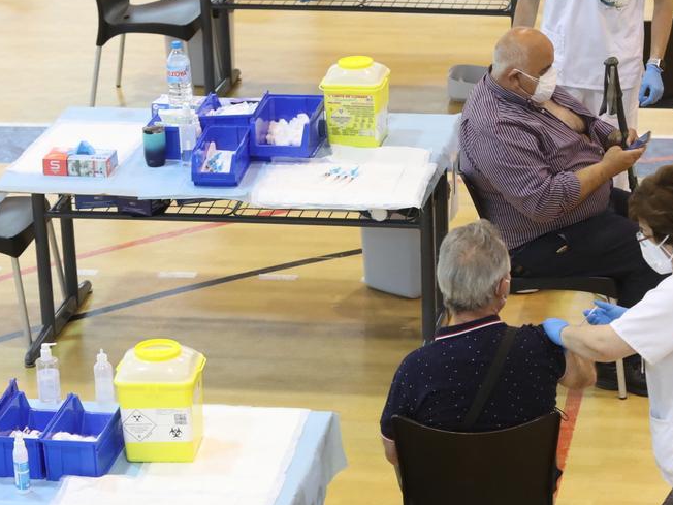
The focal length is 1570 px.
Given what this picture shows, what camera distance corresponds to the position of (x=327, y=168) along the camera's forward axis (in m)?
5.99

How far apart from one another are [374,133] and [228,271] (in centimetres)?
119

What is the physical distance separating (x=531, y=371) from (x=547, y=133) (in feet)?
6.02

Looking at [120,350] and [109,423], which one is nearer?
[109,423]

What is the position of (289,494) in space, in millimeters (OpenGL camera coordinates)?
(-121, -620, -4028)

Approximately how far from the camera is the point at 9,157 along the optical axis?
823cm

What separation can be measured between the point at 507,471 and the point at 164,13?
5.40m

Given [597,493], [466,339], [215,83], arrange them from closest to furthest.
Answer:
[466,339] → [597,493] → [215,83]

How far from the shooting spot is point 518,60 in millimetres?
5541

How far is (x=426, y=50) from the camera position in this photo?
9857 mm

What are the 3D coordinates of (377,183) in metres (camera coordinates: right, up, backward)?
(0.15, 0.26, -5.85)

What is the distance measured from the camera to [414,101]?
29.4 feet

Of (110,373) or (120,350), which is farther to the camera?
(120,350)

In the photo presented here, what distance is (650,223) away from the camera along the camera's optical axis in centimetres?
400

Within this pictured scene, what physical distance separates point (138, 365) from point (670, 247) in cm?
141

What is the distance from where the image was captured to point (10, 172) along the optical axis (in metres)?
6.05

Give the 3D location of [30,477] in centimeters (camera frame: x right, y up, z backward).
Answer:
(-81, -59, -414)

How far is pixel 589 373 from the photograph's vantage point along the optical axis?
4146 mm

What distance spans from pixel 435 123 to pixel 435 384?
2790mm

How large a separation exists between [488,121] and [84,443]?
212cm

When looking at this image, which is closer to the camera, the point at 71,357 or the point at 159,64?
the point at 71,357

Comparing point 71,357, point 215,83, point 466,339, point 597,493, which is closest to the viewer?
point 466,339

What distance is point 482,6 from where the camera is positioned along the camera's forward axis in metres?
8.72
